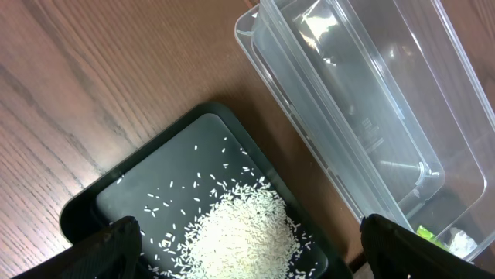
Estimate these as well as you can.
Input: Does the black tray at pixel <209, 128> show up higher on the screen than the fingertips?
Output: Yes.
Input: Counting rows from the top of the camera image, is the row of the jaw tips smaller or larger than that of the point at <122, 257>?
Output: Smaller.
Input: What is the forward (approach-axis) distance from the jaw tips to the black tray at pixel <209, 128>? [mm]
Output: Roughly 185 millimeters.
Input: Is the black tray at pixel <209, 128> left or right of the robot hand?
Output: Left.
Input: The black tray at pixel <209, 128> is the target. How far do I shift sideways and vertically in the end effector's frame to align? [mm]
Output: Left: 44 millimeters and down: 38 millimeters.
